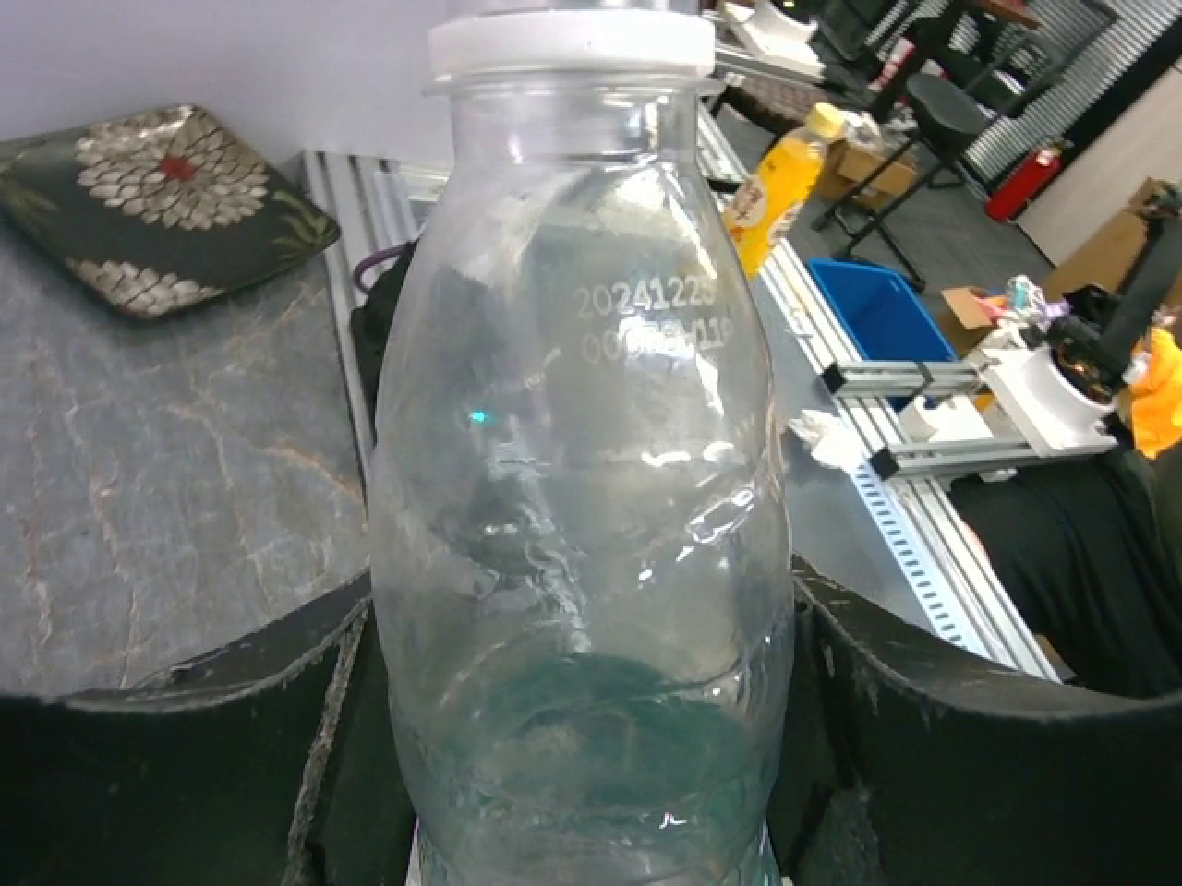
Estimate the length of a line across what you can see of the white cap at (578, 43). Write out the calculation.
Actual size ≈ 3.0 cm
Opposite edges: (431, 46), (713, 42)
Size in pixels = √((713 − 431)² + (46 − 42)²) = 282 px
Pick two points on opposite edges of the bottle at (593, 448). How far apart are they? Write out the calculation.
Actual size ≈ 5.1 cm
Opposite edges: (372, 463), (774, 436)
Size in pixels = √((774 − 372)² + (463 − 436)²) = 403 px
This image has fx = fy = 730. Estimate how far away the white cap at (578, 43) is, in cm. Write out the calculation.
Distance from the camera = focal length × actual size ÷ size in pixels = 730 × 3.0 ÷ 282 = 7.8 cm
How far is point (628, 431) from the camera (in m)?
0.078
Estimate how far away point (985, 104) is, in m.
3.108
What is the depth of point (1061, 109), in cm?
334.9
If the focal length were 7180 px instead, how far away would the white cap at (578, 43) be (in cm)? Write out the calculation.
Distance from the camera = focal length × actual size ÷ size in pixels = 7180 × 3.0 ÷ 282 = 76.4 cm
